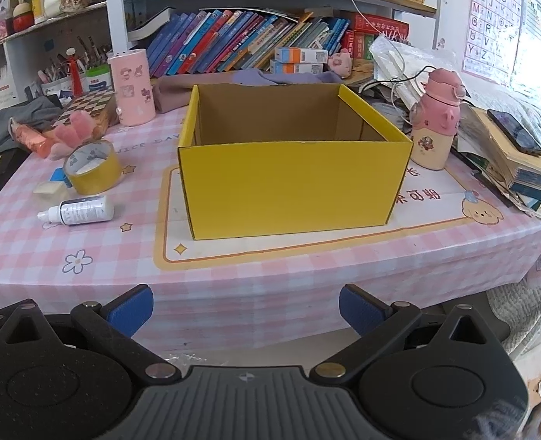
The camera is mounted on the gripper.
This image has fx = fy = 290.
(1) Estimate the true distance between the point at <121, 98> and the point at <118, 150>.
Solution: 5.2 inches
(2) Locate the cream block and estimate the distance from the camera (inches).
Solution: <50, 188>, 12.5 inches
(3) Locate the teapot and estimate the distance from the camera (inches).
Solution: no teapot in view
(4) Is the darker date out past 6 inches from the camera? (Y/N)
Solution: no darker date visible
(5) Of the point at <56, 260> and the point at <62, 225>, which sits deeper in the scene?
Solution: the point at <62, 225>
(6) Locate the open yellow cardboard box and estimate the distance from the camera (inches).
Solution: <289, 188>, 11.3 inches
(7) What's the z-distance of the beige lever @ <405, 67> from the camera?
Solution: no beige lever visible
